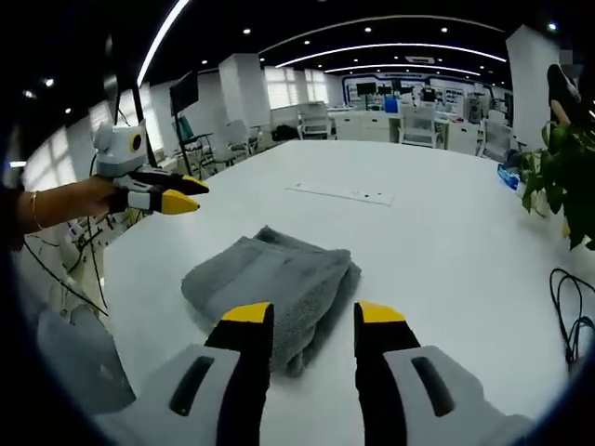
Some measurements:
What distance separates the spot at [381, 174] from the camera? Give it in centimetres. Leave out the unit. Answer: 55.0
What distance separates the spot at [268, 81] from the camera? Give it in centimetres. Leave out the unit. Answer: 472.6
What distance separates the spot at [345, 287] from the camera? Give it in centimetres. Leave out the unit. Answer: 24.9
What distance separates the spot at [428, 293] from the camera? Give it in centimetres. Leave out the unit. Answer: 21.2
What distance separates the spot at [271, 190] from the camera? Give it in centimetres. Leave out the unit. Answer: 55.7
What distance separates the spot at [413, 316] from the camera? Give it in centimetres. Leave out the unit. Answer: 19.1
